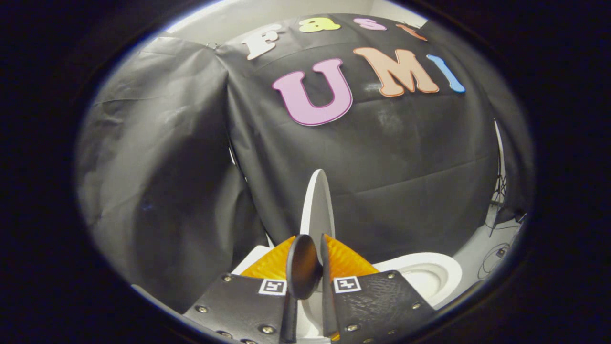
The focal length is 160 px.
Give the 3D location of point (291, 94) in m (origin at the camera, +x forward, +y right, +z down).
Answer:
(0.615, -0.080, -0.438)

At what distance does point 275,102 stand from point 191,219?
65.8 cm

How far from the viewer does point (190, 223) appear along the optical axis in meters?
0.340

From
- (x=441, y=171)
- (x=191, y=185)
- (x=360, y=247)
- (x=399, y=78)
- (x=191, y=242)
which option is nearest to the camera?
(x=191, y=242)

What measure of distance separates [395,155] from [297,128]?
44.4cm

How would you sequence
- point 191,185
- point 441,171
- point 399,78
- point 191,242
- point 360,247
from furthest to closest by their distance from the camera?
point 360,247 > point 441,171 > point 399,78 > point 191,185 > point 191,242

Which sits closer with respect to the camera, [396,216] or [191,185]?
[191,185]

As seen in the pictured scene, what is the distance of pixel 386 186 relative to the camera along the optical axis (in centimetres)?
60.2

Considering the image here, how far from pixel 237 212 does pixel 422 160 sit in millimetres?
782

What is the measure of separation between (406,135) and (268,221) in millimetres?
720

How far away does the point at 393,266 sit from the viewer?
39.4cm

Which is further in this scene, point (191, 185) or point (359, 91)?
point (359, 91)

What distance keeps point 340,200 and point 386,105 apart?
50.9 centimetres

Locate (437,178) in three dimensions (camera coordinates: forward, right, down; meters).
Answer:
(0.536, 0.576, 0.000)

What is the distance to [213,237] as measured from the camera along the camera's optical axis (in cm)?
39.2

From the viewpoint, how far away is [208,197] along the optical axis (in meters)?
0.438

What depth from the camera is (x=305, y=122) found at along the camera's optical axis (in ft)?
2.118

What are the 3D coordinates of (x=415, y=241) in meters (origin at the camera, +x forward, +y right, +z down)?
(0.596, 0.532, 0.365)

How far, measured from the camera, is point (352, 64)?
0.490 m

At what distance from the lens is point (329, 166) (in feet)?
2.148

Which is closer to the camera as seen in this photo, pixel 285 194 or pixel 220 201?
pixel 220 201

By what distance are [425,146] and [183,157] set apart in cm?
90.6

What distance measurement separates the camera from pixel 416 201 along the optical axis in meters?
0.576
